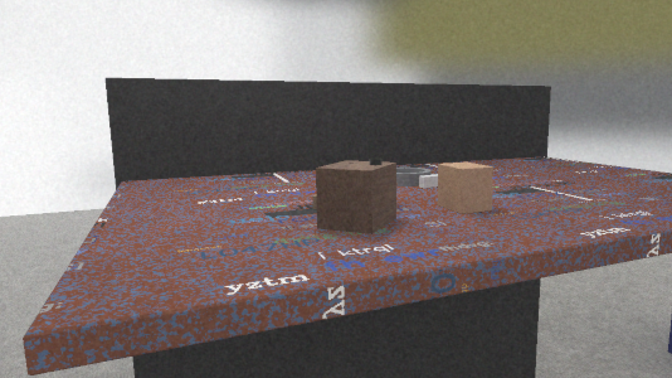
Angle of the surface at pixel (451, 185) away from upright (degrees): 0 deg
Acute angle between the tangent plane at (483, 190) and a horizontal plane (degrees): 90 deg
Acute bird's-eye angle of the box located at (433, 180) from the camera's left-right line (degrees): 27 deg
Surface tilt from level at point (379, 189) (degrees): 90 deg
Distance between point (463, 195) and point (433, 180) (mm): 222 mm
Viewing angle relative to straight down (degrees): 80 deg
